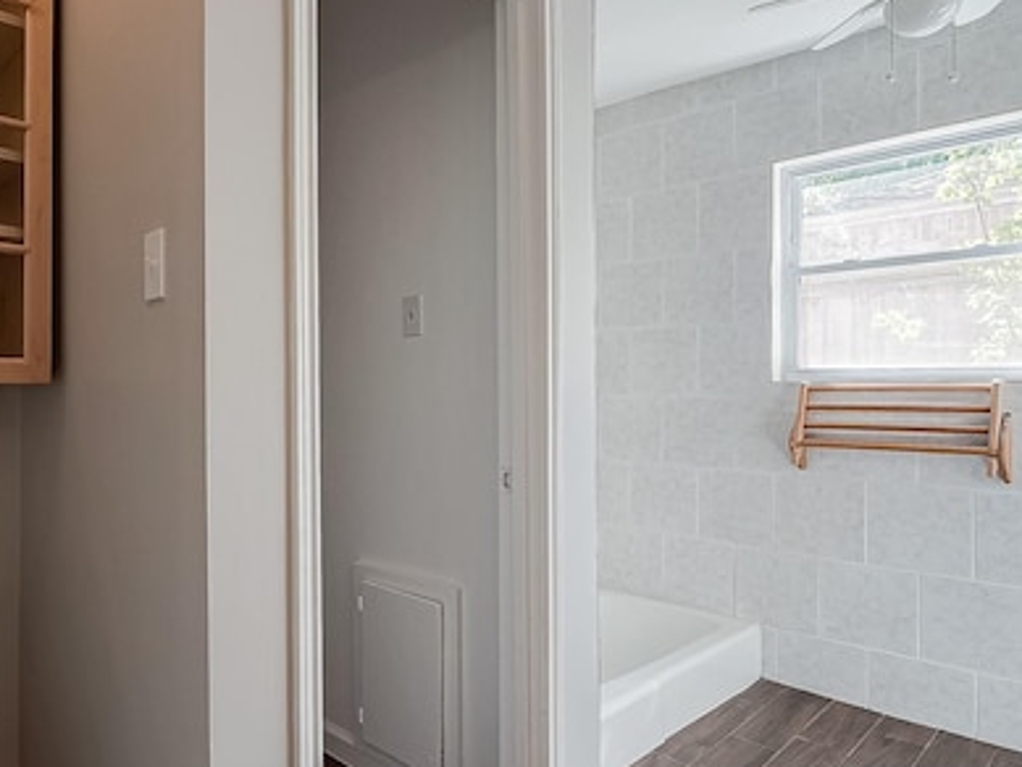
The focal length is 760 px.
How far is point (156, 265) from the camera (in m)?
1.29
